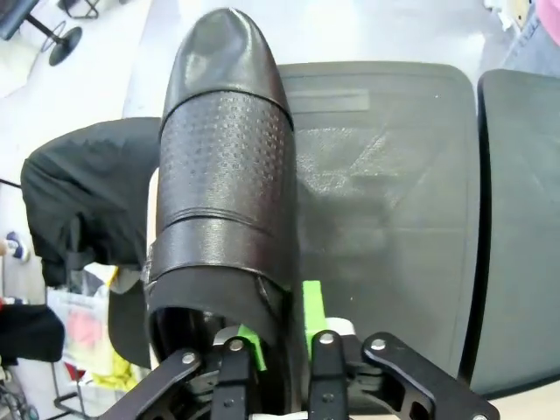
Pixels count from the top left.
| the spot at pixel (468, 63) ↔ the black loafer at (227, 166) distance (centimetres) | 145.7 |
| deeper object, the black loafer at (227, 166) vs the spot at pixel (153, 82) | spot at pixel (153, 82) |
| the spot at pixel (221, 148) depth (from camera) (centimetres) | 13.7 |
